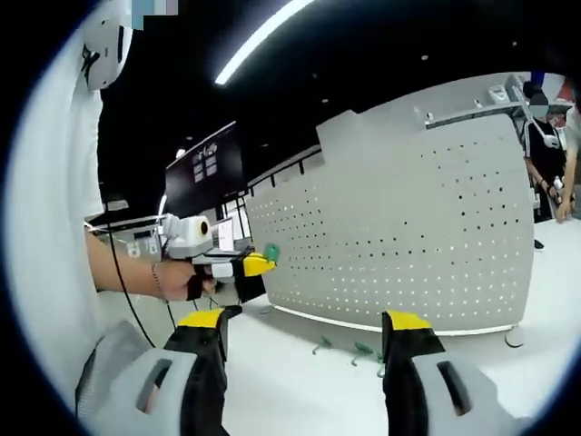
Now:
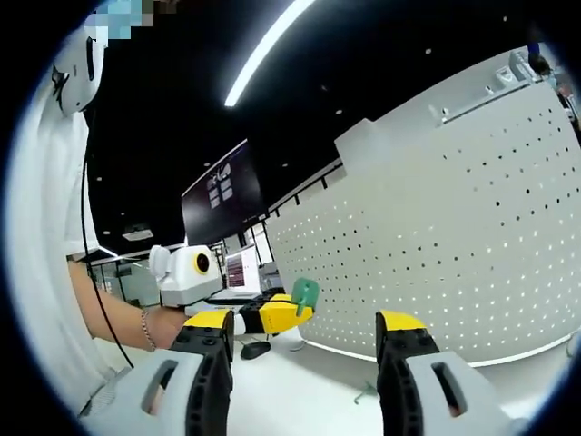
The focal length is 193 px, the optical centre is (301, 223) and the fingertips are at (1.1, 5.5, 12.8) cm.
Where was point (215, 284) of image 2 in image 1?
[209, 244]
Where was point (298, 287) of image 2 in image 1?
[267, 248]
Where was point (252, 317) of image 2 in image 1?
[238, 264]
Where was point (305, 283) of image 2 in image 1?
[272, 245]
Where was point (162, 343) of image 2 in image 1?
[170, 286]
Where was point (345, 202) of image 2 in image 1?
[321, 188]
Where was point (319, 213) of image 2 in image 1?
[295, 196]
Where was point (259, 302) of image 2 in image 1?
[242, 256]
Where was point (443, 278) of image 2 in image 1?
[405, 266]
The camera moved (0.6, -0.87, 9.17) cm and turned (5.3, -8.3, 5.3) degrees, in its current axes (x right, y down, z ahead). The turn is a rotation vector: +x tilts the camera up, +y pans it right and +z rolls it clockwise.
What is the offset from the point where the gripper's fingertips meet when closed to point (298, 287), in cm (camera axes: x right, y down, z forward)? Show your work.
In image 1: (267, 248)
Lens distortion: too large to triangulate
Depth by eye ~ 18.3 cm
Right of the camera ~ -0.3 cm
Down from the camera ~ 6.4 cm
From the fingertips = (right, down, depth) - fingertips = (-0.3, 6.4, 18.3) - (1.1, 5.5, 12.8) = (-1.4, 0.9, 5.5) cm
Between the fingers? no
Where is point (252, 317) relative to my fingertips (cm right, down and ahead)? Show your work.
In image 1: (238, 264)
Lens distortion: too large to triangulate
Depth by eye ~ 15.9 cm
Right of the camera ~ -4.5 cm
Down from the camera ~ 8.8 cm
From the fingertips = (right, down, depth) - fingertips = (-4.5, 8.8, 15.9) - (1.1, 5.5, 12.8) = (-5.6, 3.3, 3.1) cm
Between the fingers? no
